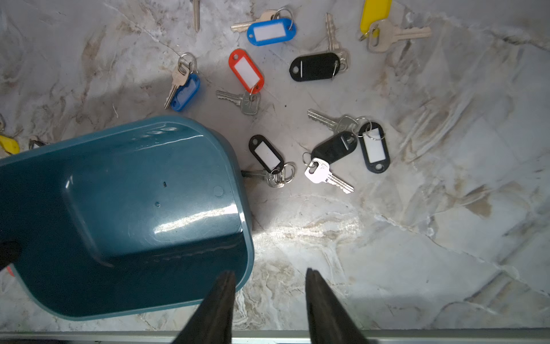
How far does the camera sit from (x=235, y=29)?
20.4cm

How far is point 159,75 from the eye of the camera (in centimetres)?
23.1

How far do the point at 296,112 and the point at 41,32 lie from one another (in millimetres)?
359

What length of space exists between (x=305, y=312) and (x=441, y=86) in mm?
266

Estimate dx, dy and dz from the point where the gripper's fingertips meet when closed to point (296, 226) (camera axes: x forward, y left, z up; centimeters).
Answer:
(12.8, -2.8, -0.8)

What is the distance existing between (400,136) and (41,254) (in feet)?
1.322

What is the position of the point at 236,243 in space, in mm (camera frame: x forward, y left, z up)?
(234, 42, -81)

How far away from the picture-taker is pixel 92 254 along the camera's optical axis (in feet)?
0.854

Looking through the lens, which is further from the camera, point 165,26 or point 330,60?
point 165,26

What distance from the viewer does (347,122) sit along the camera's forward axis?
194mm

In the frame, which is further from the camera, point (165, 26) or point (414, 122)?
point (165, 26)

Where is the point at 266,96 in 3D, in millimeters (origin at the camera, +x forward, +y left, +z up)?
(208, 5, 75)

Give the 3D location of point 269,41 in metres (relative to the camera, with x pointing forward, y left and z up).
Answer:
(0.187, 0.001, 0.117)

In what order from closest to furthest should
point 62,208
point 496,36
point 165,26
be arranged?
point 496,36, point 165,26, point 62,208

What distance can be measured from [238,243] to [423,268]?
0.660 feet

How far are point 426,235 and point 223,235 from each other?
221mm

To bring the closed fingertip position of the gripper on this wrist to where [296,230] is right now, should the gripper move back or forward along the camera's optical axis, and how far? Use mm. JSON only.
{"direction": "forward", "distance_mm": 129}

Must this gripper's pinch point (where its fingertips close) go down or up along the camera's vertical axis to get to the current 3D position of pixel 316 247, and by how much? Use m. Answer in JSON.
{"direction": "down", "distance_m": 0.031}

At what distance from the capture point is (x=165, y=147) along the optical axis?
0.734 feet

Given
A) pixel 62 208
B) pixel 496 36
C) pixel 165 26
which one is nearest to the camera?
pixel 496 36

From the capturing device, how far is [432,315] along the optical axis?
20.6cm

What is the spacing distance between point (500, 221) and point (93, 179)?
1.446 ft

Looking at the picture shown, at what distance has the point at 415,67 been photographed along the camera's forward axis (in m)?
0.175

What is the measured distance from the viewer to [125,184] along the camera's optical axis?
239 mm

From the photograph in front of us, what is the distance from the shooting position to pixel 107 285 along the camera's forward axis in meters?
0.234

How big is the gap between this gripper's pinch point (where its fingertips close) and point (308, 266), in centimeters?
14.9
